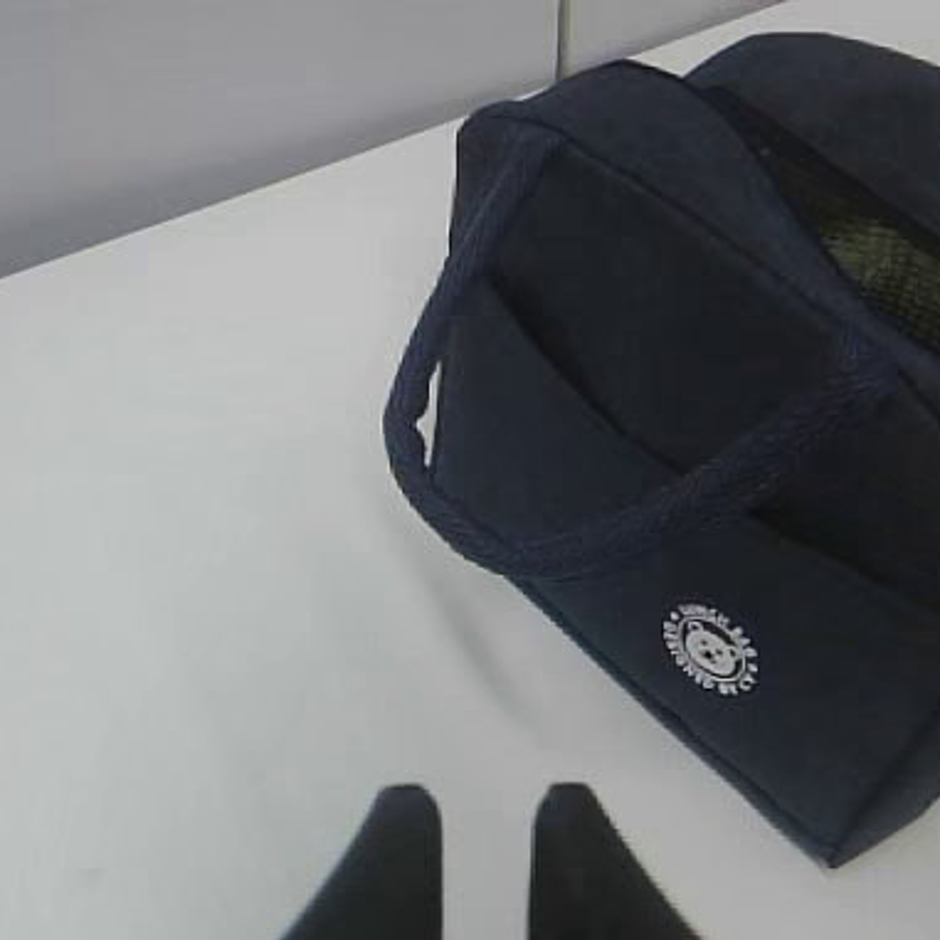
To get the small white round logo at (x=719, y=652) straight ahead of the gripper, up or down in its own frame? Down
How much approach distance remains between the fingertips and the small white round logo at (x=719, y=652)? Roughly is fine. About 24 cm
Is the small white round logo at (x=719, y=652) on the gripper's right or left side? Right
